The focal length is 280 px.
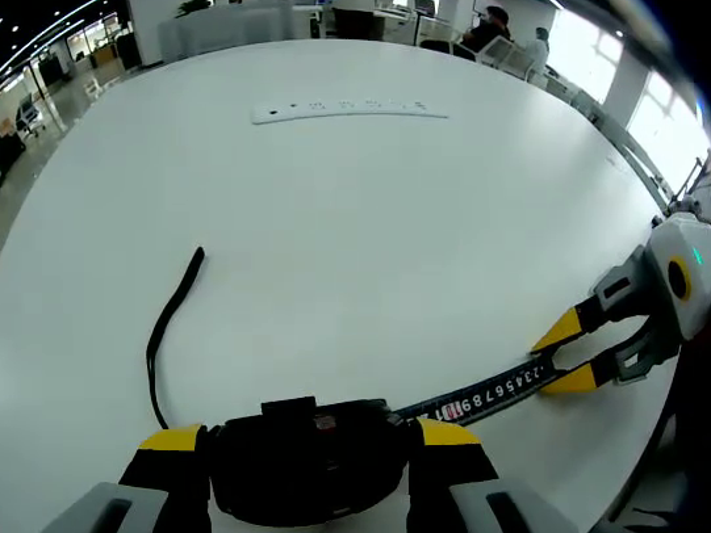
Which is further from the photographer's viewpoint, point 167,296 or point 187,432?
point 167,296

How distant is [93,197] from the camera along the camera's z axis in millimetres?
220

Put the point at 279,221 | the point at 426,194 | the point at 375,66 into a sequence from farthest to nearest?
the point at 375,66 > the point at 426,194 > the point at 279,221

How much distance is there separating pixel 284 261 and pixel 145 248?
0.131 metres

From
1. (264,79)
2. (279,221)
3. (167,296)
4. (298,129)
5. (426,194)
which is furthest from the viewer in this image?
(264,79)

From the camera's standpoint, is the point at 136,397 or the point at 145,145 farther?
the point at 145,145

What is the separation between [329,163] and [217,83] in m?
0.348

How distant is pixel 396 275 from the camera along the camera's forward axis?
0.212 metres

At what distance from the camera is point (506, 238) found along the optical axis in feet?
0.841

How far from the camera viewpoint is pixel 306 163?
27.0 centimetres

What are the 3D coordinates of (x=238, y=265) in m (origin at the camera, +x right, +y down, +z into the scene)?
(-0.088, -0.001, 0.198)

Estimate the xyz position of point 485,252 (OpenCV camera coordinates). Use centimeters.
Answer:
(12.2, -1.5, 24.0)

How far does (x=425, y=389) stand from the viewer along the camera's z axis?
0.169 metres

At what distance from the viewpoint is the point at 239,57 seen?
497 mm

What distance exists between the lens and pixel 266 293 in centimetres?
18.9

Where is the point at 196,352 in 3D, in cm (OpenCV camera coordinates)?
(-10.6, 5.7, 15.9)

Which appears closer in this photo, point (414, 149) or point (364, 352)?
point (364, 352)

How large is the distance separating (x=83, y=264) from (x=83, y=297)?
0.135 ft

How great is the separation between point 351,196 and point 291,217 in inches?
2.36

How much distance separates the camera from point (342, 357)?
173 millimetres

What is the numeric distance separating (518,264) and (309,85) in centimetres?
40.4

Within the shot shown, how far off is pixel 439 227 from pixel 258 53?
0.647 meters

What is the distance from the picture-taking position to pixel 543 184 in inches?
13.35
